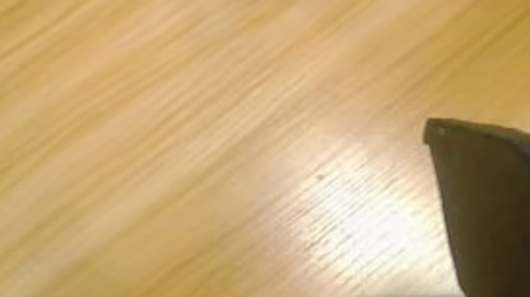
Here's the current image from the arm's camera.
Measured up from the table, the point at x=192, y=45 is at zero centimetres.
